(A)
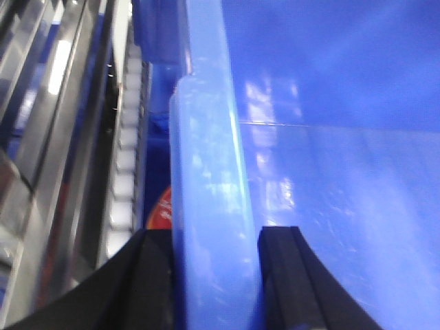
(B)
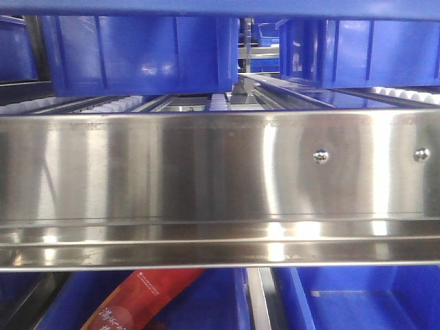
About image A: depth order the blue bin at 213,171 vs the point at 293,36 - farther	The point at 293,36.
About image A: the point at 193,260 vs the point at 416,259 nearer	The point at 193,260.
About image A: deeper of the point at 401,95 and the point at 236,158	The point at 401,95.
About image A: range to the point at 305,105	316 mm.
